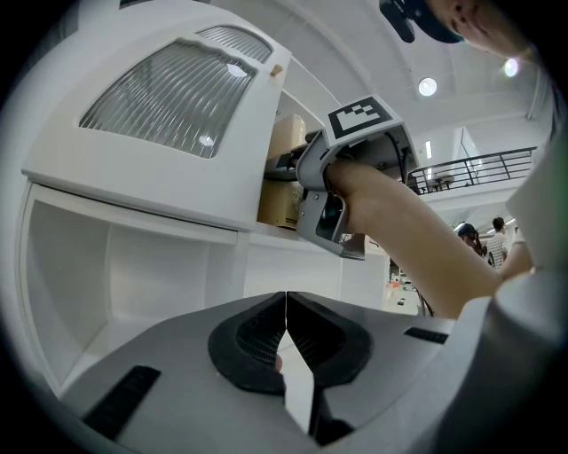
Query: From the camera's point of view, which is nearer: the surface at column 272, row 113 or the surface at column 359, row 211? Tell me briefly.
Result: The surface at column 359, row 211 is closer.
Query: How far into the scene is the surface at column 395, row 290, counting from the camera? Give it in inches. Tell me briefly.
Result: Depth: 46.5 inches.
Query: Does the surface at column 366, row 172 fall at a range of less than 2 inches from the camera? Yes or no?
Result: no
